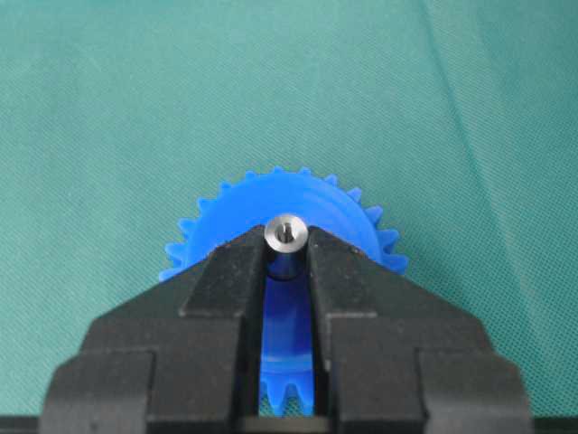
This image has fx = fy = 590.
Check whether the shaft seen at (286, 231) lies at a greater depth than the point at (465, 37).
no

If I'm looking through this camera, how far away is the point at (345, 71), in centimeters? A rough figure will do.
about 25 centimeters

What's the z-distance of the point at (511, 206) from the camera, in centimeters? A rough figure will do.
about 23 centimeters

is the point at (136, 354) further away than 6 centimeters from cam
yes

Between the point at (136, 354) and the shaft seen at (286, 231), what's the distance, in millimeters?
about 66 millimeters

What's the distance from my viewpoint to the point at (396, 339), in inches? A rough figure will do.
about 3 inches

